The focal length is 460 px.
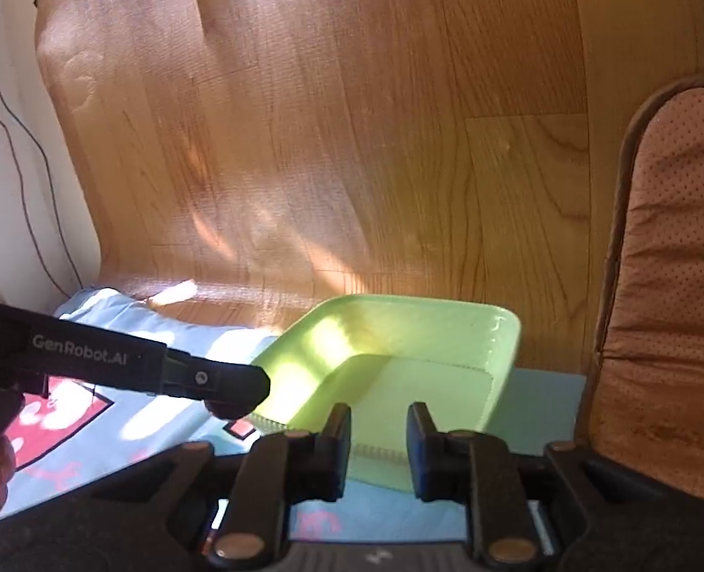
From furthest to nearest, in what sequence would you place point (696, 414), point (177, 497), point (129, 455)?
point (129, 455) > point (696, 414) > point (177, 497)

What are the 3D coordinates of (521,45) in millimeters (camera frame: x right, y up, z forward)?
(109, 160, 261)

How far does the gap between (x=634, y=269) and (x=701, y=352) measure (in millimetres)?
91

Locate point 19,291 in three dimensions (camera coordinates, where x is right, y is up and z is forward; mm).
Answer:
(-591, -3, 666)

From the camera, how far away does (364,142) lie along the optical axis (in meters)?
0.36

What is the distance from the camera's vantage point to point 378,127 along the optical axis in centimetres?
34.9

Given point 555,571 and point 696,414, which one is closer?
point 555,571

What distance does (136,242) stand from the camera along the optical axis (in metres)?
0.61

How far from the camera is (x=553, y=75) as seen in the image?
265 millimetres

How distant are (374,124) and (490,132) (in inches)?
3.59

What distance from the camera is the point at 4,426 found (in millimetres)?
143

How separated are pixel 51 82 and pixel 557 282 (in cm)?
70.3

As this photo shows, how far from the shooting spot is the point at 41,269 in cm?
70.0

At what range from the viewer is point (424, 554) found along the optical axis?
5.2 cm

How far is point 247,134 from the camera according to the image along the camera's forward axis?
0.42 metres

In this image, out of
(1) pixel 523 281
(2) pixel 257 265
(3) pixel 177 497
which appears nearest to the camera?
(3) pixel 177 497

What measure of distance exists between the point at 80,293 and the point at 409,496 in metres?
0.66

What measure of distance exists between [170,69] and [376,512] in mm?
456

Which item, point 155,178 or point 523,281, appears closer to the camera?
point 523,281

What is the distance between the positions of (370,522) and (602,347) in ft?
0.77

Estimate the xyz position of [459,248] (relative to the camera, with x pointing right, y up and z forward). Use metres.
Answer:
(0.091, 0.032, 0.386)

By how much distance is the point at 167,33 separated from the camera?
1.328 feet

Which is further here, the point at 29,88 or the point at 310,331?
the point at 29,88
